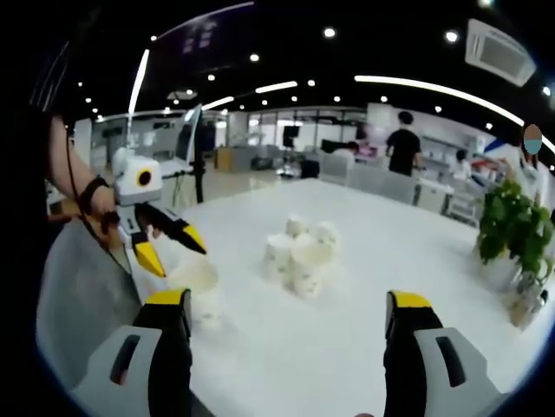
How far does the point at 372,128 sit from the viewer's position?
8.920 feet

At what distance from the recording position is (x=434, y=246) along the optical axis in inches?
18.75

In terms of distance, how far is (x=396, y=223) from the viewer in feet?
2.106

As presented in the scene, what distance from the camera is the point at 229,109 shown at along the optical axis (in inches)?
211.92

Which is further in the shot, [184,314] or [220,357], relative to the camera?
[220,357]

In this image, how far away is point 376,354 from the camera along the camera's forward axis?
0.181 metres

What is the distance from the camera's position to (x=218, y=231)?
0.497 metres

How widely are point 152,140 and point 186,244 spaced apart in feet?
20.882

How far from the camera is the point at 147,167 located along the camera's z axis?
0.653ft

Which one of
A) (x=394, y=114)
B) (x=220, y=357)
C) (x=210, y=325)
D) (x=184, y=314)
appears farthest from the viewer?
(x=394, y=114)

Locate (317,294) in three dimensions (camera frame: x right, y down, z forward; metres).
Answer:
(0.056, 0.150, 0.307)

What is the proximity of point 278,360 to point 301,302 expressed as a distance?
0.119 m

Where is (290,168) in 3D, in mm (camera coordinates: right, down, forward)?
(98, -1344, 5553)

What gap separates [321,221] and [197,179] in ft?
1.896

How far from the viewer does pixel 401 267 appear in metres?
0.384

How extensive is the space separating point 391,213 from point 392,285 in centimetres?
53.0

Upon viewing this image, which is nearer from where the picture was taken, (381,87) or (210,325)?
(210,325)
